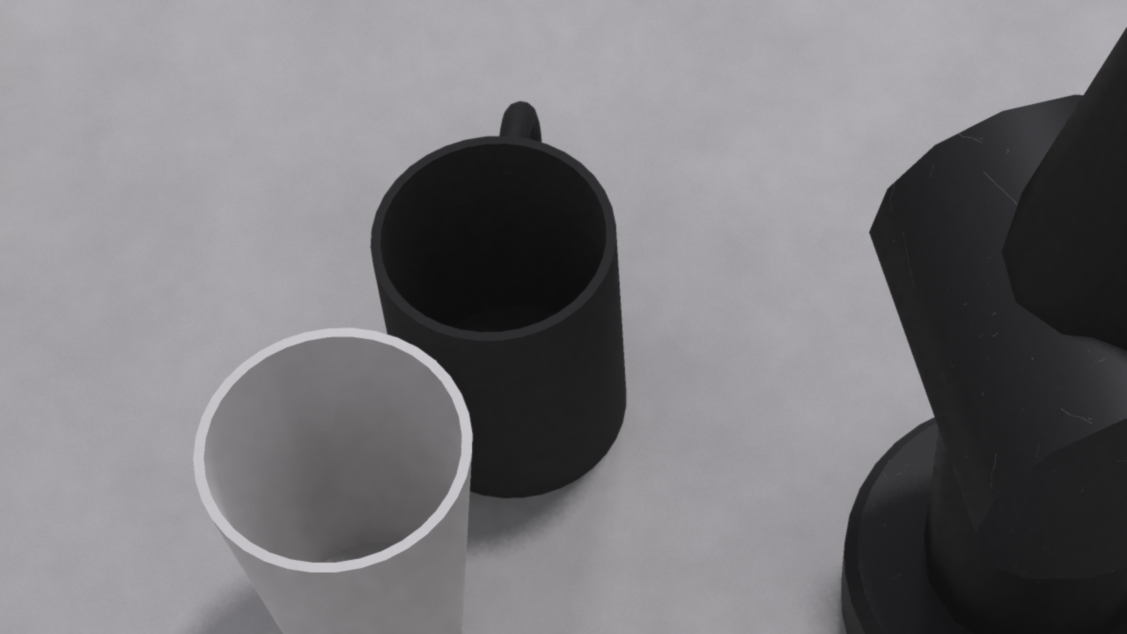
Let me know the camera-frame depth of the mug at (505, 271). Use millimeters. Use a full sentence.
The estimated depth of the mug at (505, 271) from the camera is 895 millimeters.

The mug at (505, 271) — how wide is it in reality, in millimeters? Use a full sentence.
To fit around the mug at (505, 271), the fingers should spread 65 millimeters.

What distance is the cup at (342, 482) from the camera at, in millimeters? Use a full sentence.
The cup at (342, 482) is at a depth of 840 millimeters.

